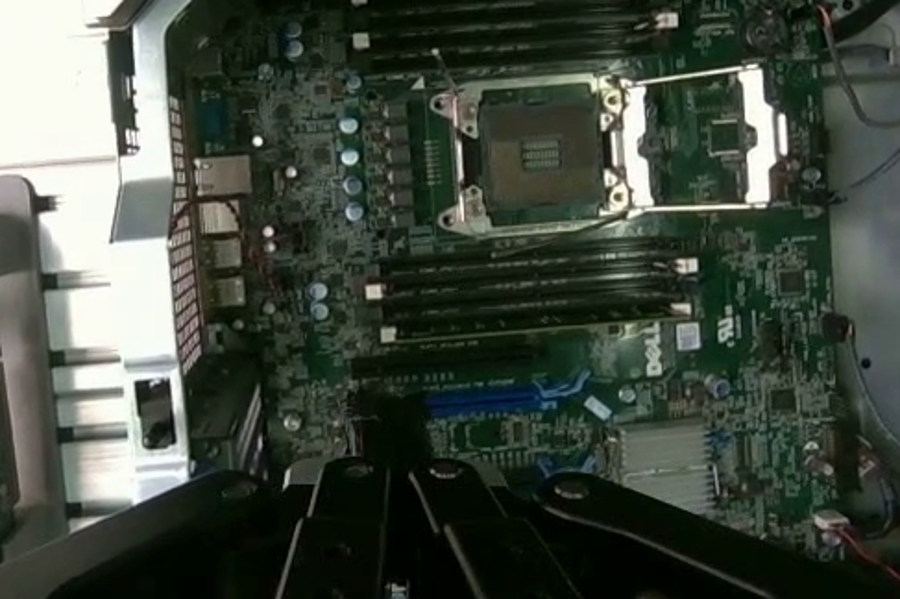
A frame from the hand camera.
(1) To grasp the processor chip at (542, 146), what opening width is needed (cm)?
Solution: about 5.7 cm
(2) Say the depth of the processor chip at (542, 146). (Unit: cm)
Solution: about 35.0 cm
